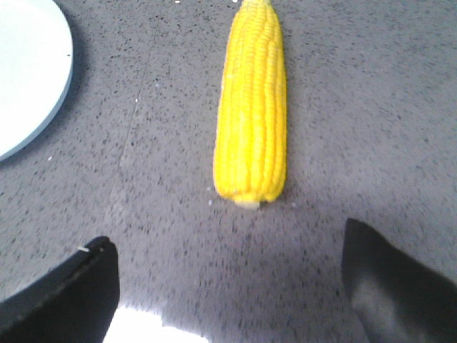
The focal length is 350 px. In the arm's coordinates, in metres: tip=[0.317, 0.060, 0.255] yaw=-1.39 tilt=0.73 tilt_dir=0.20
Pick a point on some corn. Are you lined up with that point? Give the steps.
Corn: pixel (251, 135)
Spot straight below the gripper: (237, 282)
Error right in the image ≈ 0.012 m
Error up in the image ≈ 0.091 m
Image right, in the arm's axes = (cos(yaw), sin(yaw)) = (cos(-1.39), sin(-1.39)) = (0.180, -0.984)
Image up, in the arm's axes = (-sin(yaw), cos(yaw)) = (0.984, 0.180)
Move = error right × image right + error up × image up = 0.012 × (0.180, -0.984) + 0.091 × (0.984, 0.180) = (0.092, 0.005) m
Target = tip + move = (0.317, 0.060) + (0.092, 0.005) = (0.409, 0.065) m
Distance to move = √(0.092² + 0.005²) = 0.092 m
Lined up (within 0.02 m)? 0.092 ≥ 0.02, so no
